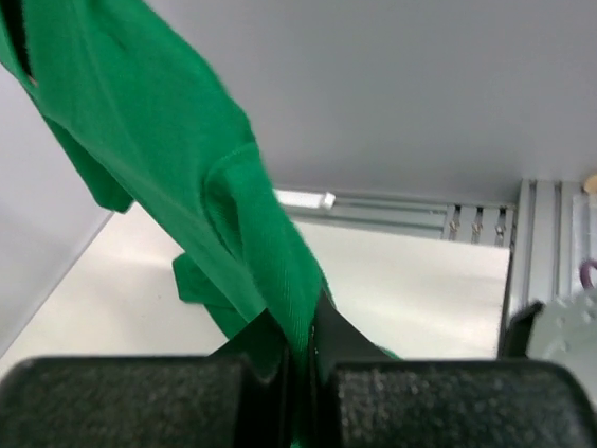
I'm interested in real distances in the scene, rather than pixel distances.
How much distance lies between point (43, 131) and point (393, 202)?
0.605 metres

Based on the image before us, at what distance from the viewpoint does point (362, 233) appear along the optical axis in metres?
0.596

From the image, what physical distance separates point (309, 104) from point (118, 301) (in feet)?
1.405

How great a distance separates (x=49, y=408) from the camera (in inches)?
1.25

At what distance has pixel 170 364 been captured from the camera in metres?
0.034

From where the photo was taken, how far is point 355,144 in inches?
24.17

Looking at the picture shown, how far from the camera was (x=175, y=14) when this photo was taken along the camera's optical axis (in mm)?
569

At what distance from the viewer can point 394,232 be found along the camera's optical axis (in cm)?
59.9

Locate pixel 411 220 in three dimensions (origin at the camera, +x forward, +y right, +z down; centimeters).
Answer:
(60.4, 16.5, -0.4)

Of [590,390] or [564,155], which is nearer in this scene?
[590,390]

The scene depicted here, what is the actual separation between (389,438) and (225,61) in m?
0.631

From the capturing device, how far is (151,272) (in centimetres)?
67.7

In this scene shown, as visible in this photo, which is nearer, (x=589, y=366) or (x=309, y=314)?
(x=309, y=314)

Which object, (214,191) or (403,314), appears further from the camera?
(403,314)

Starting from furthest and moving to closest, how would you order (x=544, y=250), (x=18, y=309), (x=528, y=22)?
(x=18, y=309) > (x=544, y=250) > (x=528, y=22)

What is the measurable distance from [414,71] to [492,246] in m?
0.243

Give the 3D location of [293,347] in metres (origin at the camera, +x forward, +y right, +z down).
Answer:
(0.085, -0.001, 0.026)

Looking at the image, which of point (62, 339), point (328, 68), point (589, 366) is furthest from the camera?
point (62, 339)

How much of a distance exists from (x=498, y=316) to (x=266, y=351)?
1.480ft

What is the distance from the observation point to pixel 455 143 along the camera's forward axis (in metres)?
0.548

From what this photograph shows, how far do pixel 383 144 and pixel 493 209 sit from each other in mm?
178

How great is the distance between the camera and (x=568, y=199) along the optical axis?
1.698 feet

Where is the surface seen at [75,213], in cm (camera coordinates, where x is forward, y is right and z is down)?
(77.9, -41.8, -2.0)
